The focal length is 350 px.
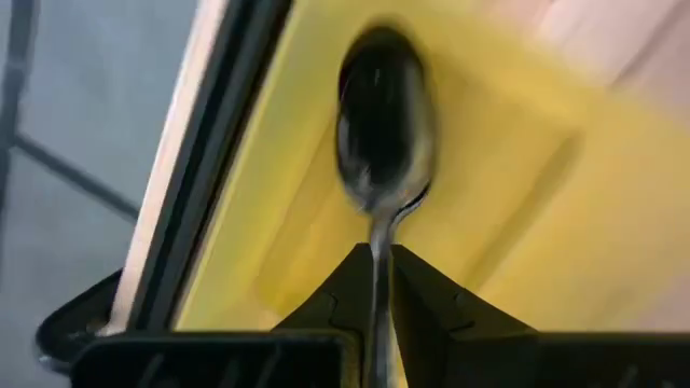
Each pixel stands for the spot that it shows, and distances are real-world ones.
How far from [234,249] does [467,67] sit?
0.489 feet

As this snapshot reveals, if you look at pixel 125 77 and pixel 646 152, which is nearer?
pixel 646 152

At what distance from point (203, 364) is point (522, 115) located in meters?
0.154

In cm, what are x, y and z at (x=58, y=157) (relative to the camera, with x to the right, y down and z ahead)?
(-104.2, -14.2, 124.4)

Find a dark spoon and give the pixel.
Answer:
(384, 119)

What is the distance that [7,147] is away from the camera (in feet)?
4.190

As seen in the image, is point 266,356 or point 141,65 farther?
point 141,65

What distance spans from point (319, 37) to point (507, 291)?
15.3 cm

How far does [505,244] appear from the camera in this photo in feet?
0.555

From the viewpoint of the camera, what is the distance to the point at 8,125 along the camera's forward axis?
124.4 cm

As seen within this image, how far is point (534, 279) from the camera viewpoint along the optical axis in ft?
0.565

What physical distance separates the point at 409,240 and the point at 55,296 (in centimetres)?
189.9

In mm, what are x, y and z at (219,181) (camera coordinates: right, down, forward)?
(-66, -8, 178)

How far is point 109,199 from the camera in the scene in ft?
4.118

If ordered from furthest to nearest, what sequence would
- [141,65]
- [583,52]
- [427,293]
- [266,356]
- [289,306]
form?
[141,65] > [289,306] > [583,52] > [427,293] > [266,356]

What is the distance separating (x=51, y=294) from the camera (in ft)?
4.918

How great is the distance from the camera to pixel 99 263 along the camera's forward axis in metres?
1.373

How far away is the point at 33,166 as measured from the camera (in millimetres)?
1282
